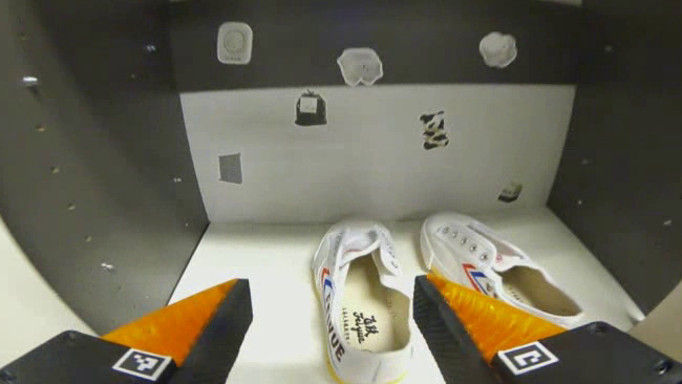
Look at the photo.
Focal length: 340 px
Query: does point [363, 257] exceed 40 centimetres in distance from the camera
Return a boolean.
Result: false
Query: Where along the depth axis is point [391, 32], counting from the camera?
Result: 30.4 centimetres
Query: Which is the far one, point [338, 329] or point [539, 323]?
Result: point [338, 329]
